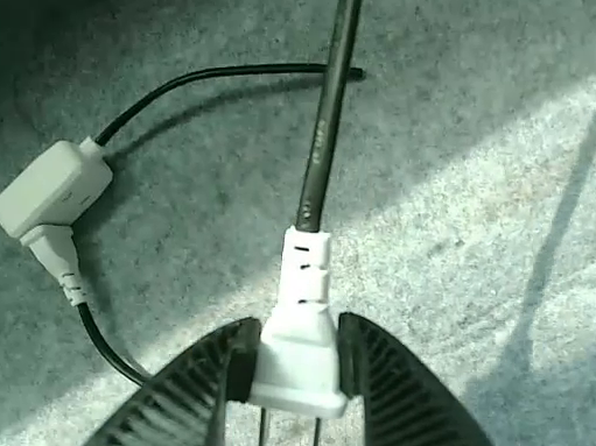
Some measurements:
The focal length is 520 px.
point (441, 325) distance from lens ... 0.21 m
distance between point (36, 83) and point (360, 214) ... 0.18 m
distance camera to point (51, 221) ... 0.25 m
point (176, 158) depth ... 0.25 m
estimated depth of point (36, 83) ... 0.27 m
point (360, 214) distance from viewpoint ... 0.22 m
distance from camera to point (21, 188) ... 0.24 m
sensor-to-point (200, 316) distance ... 0.24 m
